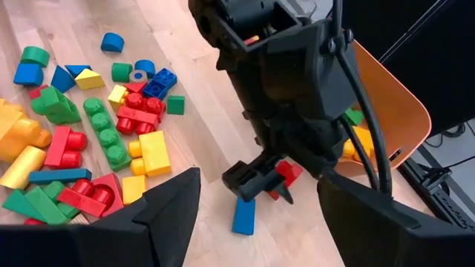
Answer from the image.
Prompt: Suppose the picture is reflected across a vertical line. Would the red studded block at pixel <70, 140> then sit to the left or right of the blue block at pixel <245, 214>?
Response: Right.

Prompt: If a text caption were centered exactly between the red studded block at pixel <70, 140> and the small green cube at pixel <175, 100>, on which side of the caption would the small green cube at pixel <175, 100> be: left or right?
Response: Right.

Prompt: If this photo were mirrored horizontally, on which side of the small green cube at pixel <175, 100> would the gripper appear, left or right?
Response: Left.

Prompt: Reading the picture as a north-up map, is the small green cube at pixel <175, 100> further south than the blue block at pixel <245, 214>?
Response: No.

